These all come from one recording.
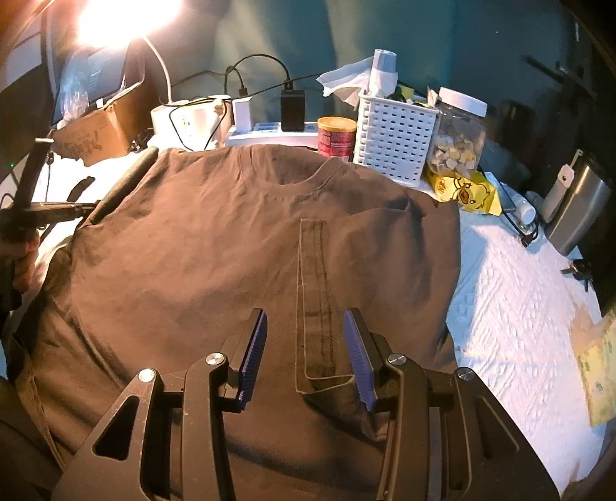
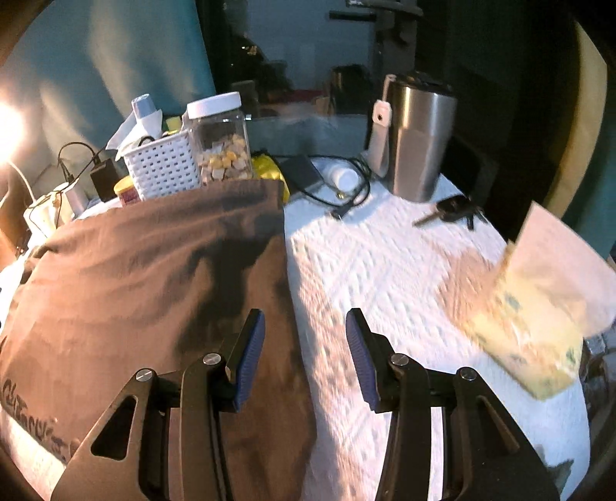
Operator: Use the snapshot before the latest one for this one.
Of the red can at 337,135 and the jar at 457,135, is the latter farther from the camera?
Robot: no
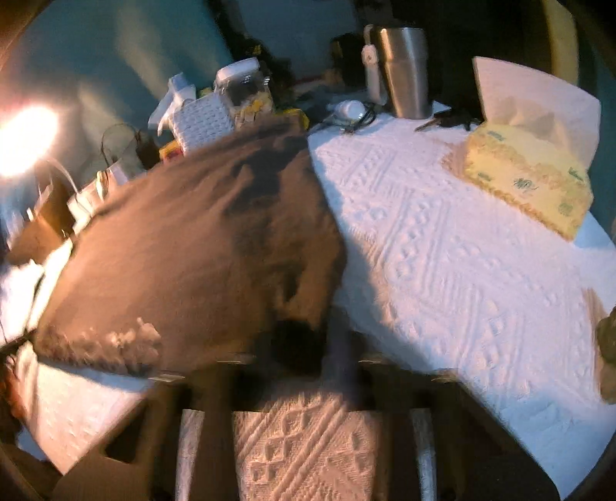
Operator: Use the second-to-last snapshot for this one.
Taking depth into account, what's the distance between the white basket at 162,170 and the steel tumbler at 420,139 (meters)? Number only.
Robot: 0.310
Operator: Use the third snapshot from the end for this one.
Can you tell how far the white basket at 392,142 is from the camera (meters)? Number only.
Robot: 0.256
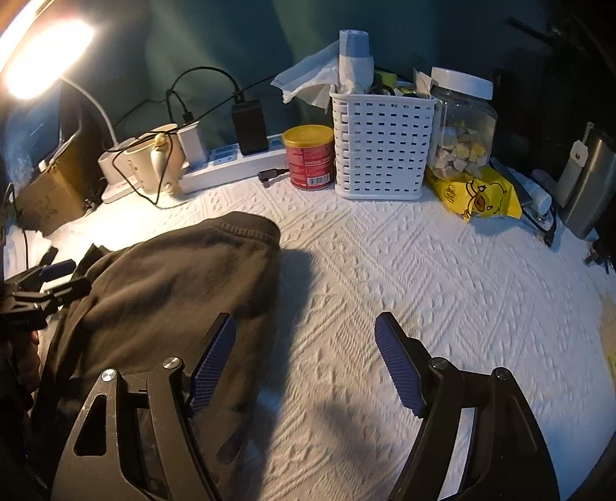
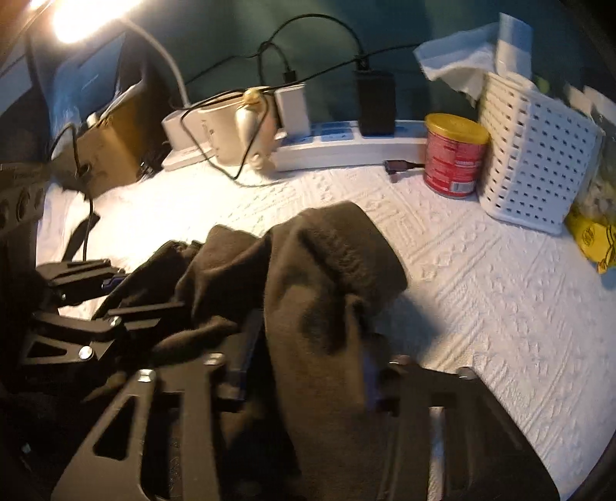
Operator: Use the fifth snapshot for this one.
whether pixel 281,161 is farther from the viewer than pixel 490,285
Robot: yes
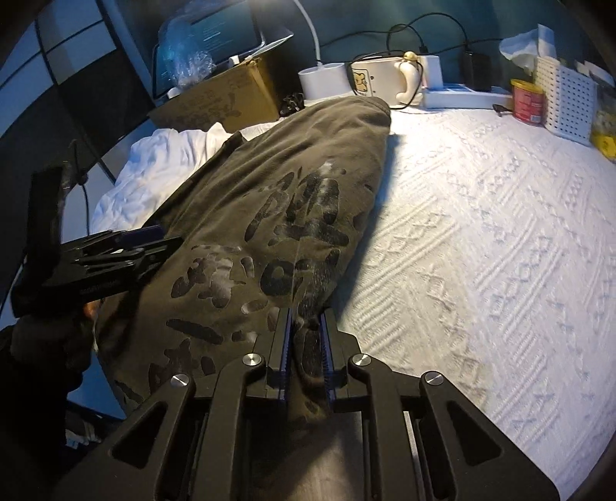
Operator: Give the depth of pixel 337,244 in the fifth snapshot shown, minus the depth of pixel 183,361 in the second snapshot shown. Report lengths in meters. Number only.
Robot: -0.041
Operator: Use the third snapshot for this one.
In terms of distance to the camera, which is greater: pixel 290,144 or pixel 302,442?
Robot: pixel 290,144
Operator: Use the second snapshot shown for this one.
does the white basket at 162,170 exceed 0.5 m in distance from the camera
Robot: no
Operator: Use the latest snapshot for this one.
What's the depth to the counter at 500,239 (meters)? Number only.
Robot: 0.122
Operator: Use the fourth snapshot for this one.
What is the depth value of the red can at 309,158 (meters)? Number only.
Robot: 0.237
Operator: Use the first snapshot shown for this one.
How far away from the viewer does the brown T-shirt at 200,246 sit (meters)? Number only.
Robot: 0.216
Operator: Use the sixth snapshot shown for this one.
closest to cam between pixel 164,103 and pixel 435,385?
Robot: pixel 435,385
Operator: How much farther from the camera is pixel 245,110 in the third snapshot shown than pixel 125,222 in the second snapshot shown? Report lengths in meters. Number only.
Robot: 0.073
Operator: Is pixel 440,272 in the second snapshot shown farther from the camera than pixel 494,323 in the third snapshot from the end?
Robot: yes
